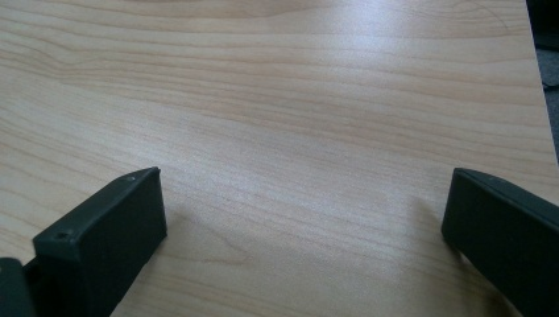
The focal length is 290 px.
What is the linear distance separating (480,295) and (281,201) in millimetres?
67

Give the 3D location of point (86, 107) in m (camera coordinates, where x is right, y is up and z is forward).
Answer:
(-0.080, 0.021, 0.119)

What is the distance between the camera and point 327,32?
0.456 ft

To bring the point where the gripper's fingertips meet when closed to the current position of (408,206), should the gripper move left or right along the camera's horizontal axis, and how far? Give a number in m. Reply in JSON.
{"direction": "right", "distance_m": 0.036}

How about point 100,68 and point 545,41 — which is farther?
point 545,41

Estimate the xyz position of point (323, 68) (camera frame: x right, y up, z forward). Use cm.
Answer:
(2.0, 4.0, 12.8)

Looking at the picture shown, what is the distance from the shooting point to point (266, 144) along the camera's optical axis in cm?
11.1

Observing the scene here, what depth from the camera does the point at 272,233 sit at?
9.5cm

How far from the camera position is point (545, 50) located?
1048mm

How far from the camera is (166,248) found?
0.305 feet

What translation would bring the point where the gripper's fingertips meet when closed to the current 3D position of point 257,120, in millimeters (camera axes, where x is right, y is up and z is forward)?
(-17, 22, 3)

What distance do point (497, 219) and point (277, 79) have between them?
0.092 meters

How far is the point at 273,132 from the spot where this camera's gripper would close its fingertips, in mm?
20

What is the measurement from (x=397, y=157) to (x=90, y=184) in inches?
4.47

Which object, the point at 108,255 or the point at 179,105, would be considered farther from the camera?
the point at 179,105

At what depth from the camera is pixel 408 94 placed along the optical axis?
122 mm

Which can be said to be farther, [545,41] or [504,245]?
[545,41]

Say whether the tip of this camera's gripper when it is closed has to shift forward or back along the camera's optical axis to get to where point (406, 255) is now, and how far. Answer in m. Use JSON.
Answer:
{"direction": "back", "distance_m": 0.021}

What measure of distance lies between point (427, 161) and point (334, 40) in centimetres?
7.1

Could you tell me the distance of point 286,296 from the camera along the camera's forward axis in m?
0.087

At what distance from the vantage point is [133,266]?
70mm

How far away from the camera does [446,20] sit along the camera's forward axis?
0.470 ft

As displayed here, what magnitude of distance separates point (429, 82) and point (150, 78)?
0.122 m

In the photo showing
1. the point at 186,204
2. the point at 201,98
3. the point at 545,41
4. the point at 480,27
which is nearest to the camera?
the point at 186,204

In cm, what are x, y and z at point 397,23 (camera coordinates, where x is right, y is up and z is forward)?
(5.9, 6.7, 14.2)

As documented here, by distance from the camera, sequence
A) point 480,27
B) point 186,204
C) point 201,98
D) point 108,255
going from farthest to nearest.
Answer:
1. point 480,27
2. point 201,98
3. point 186,204
4. point 108,255

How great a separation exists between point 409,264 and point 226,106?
0.291 feet
